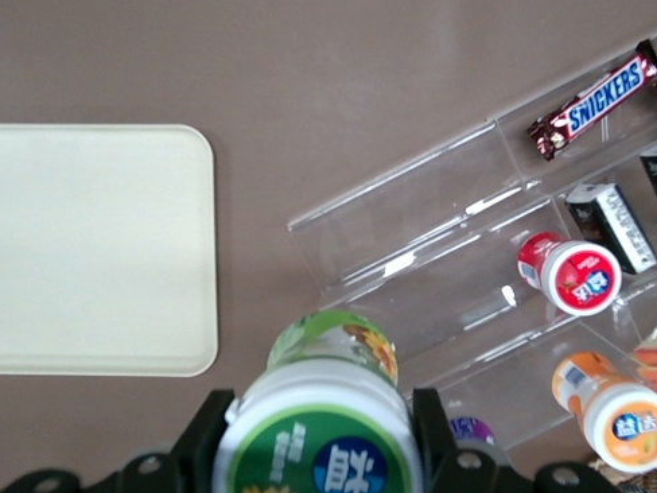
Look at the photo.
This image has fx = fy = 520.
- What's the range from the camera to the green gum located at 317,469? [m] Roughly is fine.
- 0.13 meters.
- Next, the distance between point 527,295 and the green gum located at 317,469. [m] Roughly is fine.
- 0.47 meters.
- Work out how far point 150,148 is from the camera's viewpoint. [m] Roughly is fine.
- 0.55 meters.
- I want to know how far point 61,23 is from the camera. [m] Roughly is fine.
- 0.54 meters.
